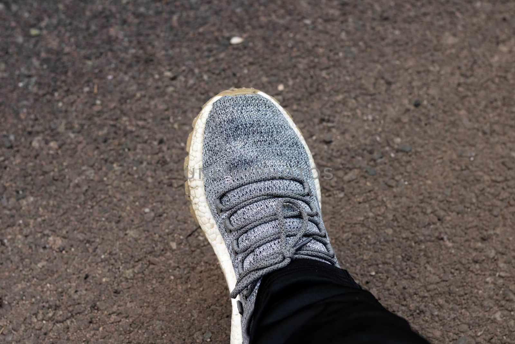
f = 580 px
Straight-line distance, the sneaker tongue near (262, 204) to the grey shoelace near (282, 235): 0.040 m.
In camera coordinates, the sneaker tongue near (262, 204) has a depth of 0.471 m.
